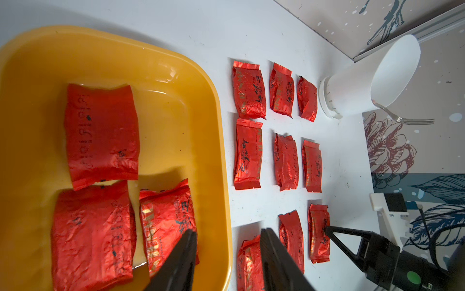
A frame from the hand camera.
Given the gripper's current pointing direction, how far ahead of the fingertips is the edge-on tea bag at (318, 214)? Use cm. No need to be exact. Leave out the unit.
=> 19
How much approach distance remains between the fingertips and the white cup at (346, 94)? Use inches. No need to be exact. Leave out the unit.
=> 13
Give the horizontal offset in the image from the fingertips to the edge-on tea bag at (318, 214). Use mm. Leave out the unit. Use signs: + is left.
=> -194
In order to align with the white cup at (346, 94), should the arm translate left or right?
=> right
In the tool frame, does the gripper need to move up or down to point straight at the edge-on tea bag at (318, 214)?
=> down
